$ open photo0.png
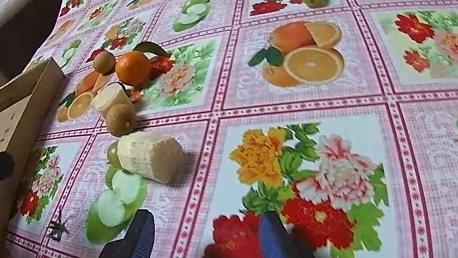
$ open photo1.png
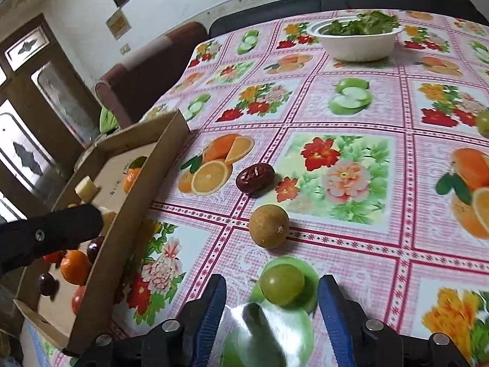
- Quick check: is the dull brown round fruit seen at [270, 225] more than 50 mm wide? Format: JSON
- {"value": false}
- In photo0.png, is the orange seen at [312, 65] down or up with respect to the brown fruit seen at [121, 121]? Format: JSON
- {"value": "up"}
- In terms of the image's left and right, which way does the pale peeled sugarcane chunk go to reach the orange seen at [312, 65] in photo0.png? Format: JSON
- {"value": "right"}
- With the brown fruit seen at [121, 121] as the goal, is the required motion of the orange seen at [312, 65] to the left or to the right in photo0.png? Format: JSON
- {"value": "left"}
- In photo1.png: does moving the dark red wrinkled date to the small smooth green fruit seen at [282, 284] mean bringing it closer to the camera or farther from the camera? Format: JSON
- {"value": "closer"}
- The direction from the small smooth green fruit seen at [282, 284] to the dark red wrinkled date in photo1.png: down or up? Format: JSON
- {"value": "up"}
